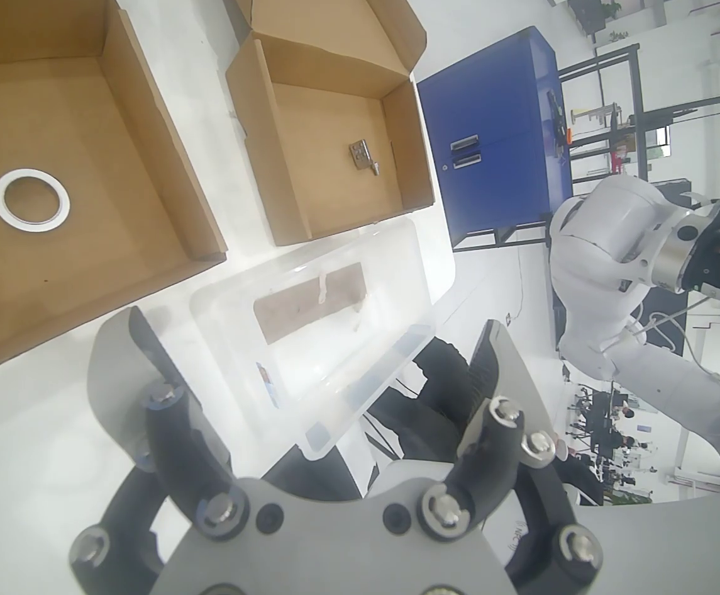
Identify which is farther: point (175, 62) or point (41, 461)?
point (175, 62)

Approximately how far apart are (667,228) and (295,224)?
36.9 centimetres

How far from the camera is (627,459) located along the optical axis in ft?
18.260

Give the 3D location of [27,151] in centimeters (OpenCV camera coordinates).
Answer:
(-26.7, -11.9, 20.9)

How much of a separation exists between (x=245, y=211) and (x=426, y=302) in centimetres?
30.2

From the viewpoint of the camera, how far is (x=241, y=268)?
35.7 centimetres

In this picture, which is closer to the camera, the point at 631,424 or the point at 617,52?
the point at 617,52

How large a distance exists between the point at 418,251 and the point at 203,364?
333mm

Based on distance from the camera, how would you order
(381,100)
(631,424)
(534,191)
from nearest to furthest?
(381,100) < (534,191) < (631,424)

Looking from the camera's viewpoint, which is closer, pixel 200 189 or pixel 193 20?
pixel 200 189

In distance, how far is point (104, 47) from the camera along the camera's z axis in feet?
0.777

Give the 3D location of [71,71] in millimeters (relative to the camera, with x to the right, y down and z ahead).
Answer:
(-250, -198, 228)

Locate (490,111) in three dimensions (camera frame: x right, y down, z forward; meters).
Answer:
(0.476, -0.679, 1.130)

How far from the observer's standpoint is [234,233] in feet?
1.149

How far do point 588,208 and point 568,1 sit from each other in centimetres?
757.8

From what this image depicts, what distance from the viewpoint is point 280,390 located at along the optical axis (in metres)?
0.316

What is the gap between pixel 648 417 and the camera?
16.622ft

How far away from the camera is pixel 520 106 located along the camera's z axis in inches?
42.06

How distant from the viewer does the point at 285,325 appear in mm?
402

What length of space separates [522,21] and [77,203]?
564.8 cm

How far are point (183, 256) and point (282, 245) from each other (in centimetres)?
11.9

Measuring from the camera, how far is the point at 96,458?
241 millimetres

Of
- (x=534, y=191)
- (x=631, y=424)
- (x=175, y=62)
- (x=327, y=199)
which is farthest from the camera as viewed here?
(x=631, y=424)
